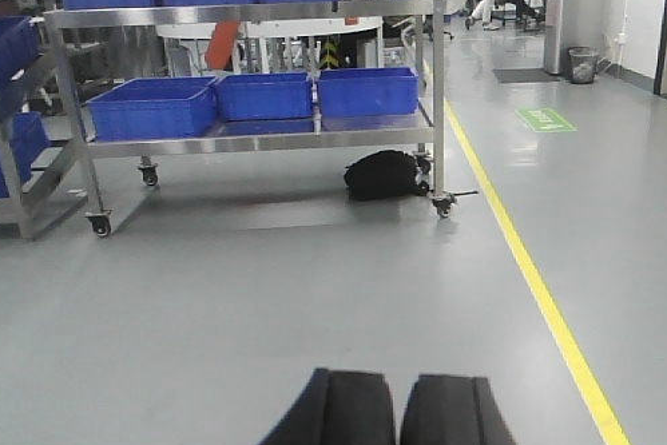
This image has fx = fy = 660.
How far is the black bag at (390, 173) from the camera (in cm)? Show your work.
Real span ≈ 33.0 cm
Endpoints: (344, 178), (417, 171)
Apparent span = sqrt((417 - 344)^2 + (178 - 171)^2) = 73 px
Distance = focal length * real span / apparent span = 660 * 33.0 / 73 = 298.4 cm
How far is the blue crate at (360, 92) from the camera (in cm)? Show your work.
Real span ≈ 42.5 cm
Endpoints: (319, 94), (417, 90)
Apparent span = sqrt((417 - 319)^2 + (94 - 90)^2) = 98 px
Distance = focal length * real span / apparent span = 660 * 42.5 / 98 = 286.2 cm
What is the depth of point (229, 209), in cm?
291.3
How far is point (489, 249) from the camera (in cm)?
242.3
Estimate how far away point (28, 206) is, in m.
2.627
